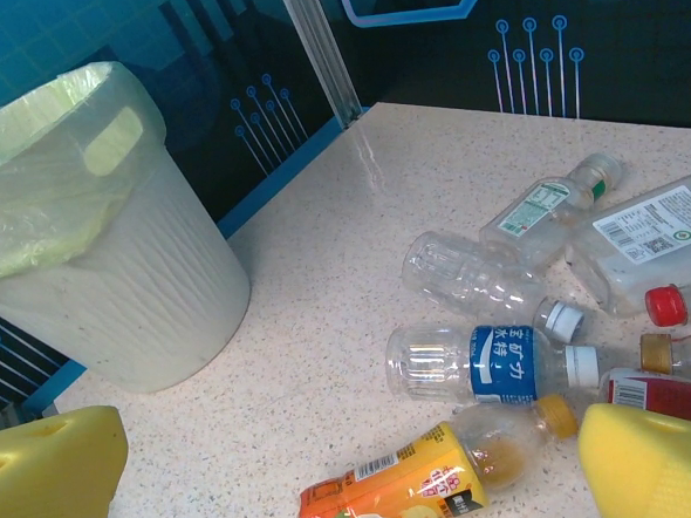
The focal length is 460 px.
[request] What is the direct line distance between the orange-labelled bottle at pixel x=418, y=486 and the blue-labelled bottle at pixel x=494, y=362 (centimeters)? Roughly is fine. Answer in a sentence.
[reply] The vector from the orange-labelled bottle at pixel x=418, y=486 to the blue-labelled bottle at pixel x=494, y=362 has a length of 10 centimetres.
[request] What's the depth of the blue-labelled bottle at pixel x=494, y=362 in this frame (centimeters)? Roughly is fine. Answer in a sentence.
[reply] The blue-labelled bottle at pixel x=494, y=362 lies at roughly 34 centimetres from the camera.
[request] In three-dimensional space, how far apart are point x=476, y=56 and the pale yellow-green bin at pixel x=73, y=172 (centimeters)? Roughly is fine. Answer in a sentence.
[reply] The segment joining point x=476, y=56 and the pale yellow-green bin at pixel x=73, y=172 has a length of 53 centimetres.
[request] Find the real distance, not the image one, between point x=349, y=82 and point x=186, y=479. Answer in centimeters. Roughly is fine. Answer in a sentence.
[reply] Point x=349, y=82 and point x=186, y=479 are 70 centimetres apart.
